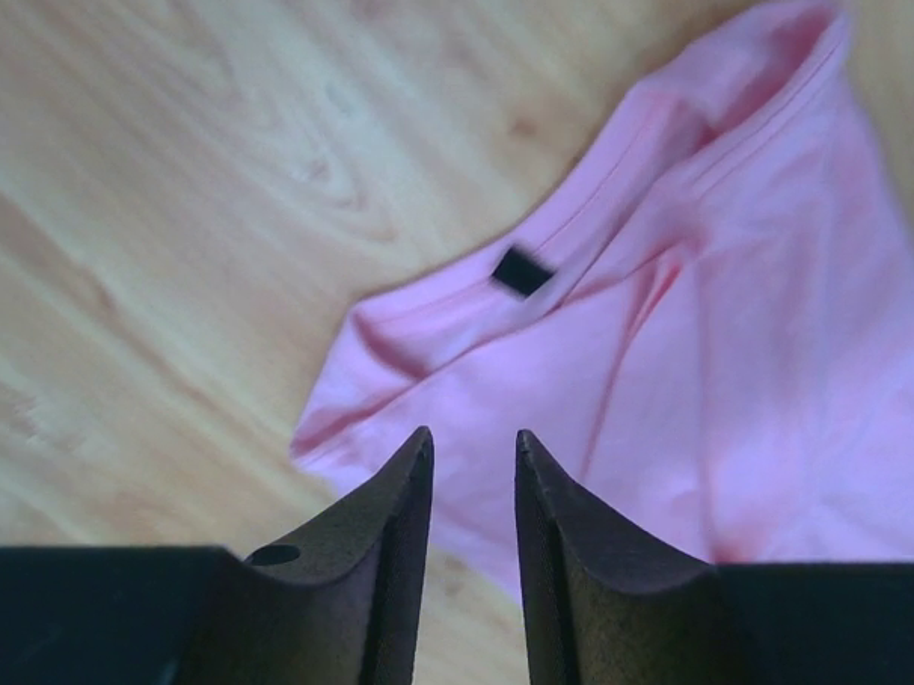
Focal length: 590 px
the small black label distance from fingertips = 10.2 centimetres
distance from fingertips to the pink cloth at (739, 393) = 15.5 centimetres
